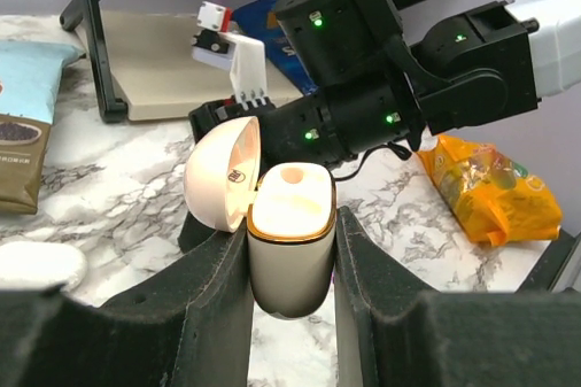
Q: Camera distance of the charging case (metres)? No need to be exact. Format: JSON
A: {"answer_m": 0.12}
Q: Could you estimate how far the orange bag is from the camera (metres)? No need to be exact. Format: JSON
A: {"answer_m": 0.58}
Q: How wide is the orange bag, so I know how far to open the claw (metres)? No need to be exact. Format: JSON
A: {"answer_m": 0.12}
